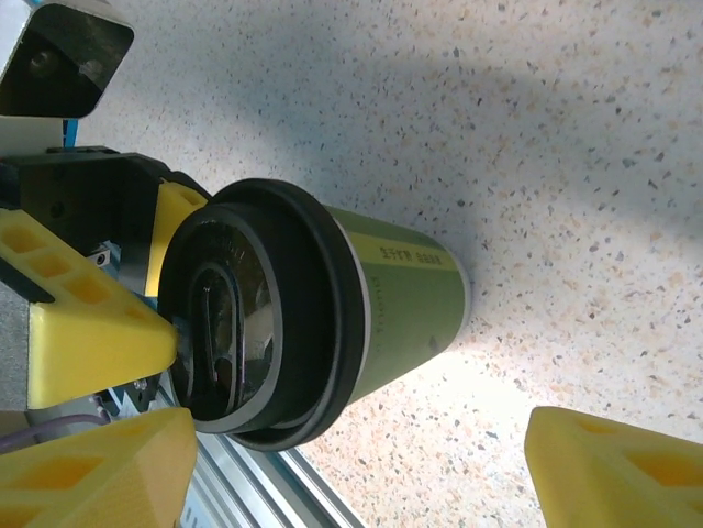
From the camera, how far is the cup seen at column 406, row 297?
0.146 m

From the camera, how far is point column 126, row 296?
0.129 m

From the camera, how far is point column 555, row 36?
0.181 m

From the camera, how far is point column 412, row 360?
0.160 m

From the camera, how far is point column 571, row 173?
0.177 m

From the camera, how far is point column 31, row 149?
0.167 m

